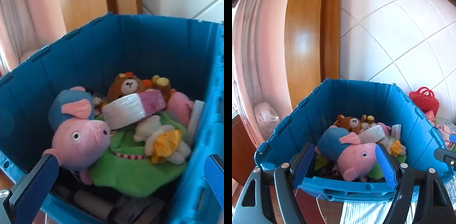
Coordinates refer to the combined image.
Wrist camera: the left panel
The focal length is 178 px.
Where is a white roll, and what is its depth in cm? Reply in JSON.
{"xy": [126, 110], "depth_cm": 31.9}
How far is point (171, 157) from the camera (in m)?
0.28
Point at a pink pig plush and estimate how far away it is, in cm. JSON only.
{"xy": [80, 134], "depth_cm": 26.3}
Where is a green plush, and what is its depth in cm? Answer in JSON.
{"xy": [135, 163], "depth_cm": 28.3}
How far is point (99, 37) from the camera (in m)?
0.49
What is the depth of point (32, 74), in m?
0.34
